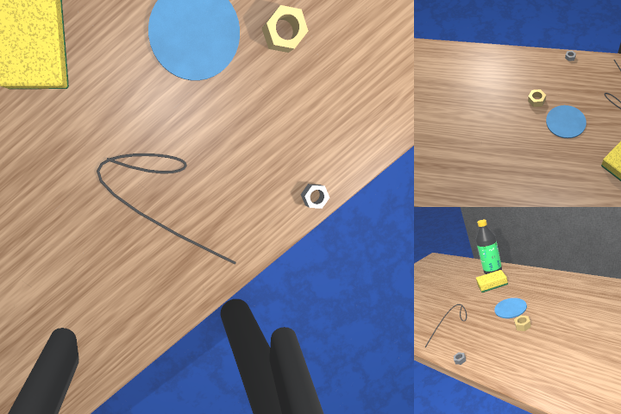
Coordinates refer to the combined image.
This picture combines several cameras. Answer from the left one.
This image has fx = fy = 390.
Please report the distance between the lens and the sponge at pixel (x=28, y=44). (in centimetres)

36.7 centimetres

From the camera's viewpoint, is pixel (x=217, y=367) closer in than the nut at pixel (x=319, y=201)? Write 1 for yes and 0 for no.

0

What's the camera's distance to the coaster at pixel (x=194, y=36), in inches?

16.1 inches

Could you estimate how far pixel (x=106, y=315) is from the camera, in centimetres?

45.5 centimetres

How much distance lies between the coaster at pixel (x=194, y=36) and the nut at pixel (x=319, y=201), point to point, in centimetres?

22.6 centimetres

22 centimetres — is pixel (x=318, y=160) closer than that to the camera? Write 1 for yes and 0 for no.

0

